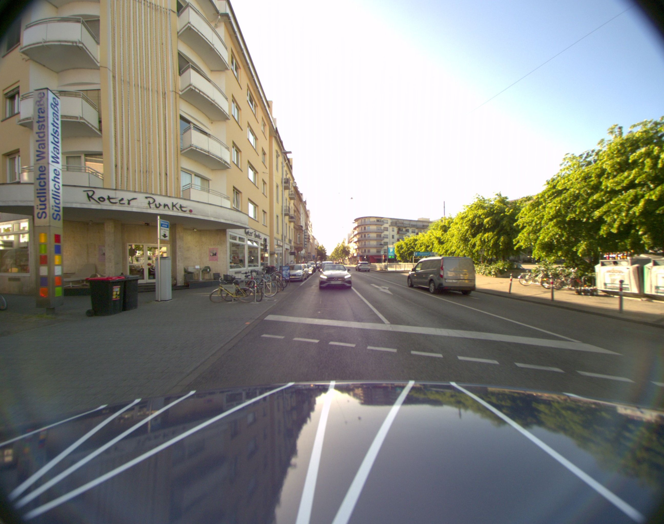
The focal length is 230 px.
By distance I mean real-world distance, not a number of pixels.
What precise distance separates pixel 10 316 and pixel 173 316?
4.88 metres

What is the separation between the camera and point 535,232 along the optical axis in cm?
1399

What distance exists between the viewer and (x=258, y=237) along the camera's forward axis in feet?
71.5

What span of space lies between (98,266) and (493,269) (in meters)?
27.1

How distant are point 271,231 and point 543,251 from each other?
2471 centimetres

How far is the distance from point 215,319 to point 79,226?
11.3 meters

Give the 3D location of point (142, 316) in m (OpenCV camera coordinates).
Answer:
(-5.67, 1.53, 6.94)

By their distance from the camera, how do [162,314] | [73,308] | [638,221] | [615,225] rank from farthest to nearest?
[615,225] > [638,221] > [73,308] > [162,314]

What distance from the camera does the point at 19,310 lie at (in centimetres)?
778

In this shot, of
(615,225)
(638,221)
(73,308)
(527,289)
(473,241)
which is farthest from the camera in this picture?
(473,241)

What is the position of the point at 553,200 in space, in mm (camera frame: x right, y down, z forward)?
(12768, -3716, 13500)

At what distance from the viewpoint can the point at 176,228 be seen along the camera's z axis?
488 inches

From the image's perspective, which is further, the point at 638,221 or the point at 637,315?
the point at 638,221

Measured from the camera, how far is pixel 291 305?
878 centimetres

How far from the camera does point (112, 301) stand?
6.51m

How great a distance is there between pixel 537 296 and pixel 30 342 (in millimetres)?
16996

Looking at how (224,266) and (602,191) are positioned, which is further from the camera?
(224,266)

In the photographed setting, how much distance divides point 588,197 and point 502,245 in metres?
8.54

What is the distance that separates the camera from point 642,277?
325 inches

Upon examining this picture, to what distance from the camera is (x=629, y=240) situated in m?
9.57

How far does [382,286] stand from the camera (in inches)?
557

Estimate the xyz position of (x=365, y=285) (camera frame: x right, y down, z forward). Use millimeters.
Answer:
(2049, 1332, 14794)

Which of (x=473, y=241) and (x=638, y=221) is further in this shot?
(x=473, y=241)
